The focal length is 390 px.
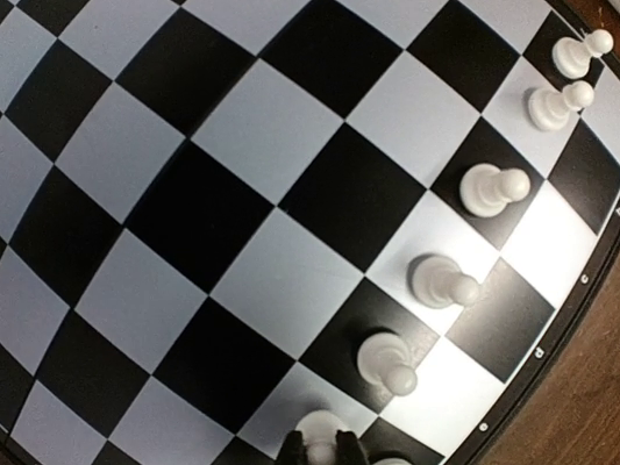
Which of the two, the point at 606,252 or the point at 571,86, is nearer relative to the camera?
the point at 571,86

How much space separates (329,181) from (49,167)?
0.09m

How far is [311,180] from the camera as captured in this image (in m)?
0.11

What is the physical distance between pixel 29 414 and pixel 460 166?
0.17 metres

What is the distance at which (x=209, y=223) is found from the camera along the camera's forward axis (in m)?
0.11

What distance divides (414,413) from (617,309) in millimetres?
108

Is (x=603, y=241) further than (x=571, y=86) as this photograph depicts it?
Yes

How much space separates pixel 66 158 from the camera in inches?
4.10

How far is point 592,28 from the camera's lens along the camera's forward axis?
0.12 m

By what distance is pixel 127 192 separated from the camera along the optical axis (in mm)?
105

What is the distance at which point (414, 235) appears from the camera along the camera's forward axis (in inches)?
4.37

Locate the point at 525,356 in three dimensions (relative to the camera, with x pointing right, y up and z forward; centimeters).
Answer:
(7.2, -4.1, 11.4)

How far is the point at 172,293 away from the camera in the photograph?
0.11m

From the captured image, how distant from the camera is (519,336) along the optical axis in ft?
0.37

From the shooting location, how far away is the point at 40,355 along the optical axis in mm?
104

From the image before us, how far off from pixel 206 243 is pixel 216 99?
0.04 meters

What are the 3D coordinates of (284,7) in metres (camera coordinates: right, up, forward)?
(-0.008, 0.070, 0.109)

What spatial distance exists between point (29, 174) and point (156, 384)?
78 mm

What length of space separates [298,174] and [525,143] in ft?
0.25

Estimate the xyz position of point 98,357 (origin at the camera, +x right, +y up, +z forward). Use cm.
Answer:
(-6.6, -3.8, 10.5)

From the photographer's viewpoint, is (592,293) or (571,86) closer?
(571,86)
